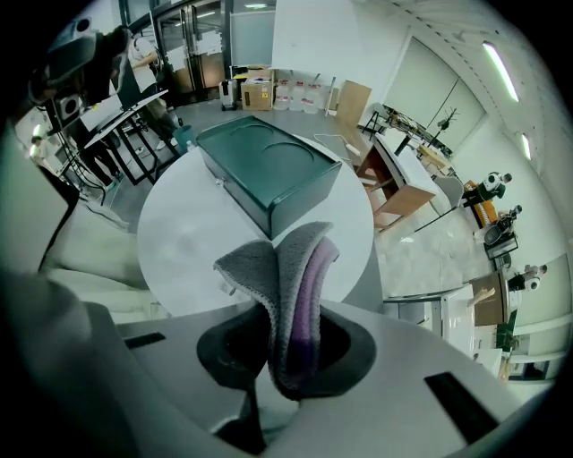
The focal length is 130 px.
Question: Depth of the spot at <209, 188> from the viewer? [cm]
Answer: 24.5

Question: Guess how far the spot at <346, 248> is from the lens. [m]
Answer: 0.216

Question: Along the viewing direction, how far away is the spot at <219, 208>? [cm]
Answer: 22.6

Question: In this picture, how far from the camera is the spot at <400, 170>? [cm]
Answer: 72.3

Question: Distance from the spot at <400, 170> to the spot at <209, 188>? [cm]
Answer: 108.6

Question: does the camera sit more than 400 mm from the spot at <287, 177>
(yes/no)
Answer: no

